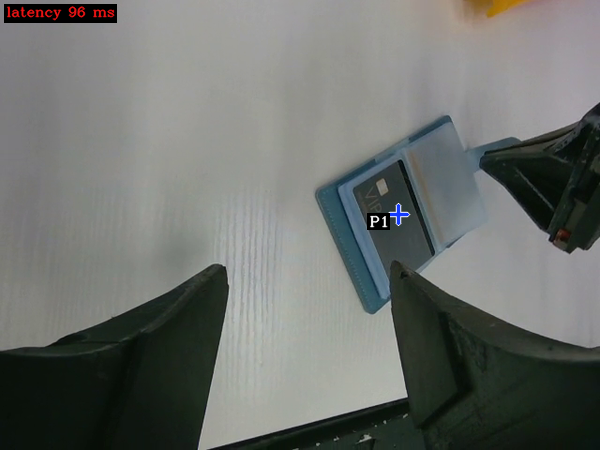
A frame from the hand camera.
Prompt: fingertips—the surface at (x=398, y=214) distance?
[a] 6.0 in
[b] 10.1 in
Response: a

